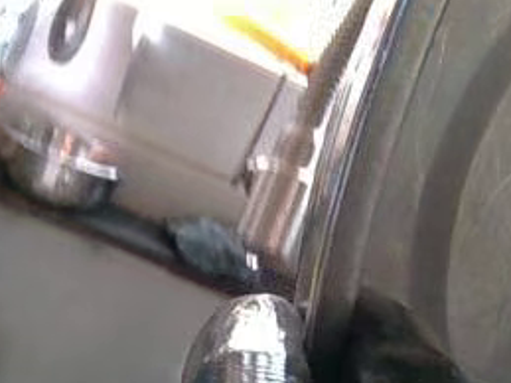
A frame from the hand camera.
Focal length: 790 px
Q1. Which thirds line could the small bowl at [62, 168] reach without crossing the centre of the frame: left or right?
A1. Left.

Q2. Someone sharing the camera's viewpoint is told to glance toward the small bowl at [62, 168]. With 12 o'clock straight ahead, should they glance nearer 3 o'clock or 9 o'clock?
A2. 9 o'clock.

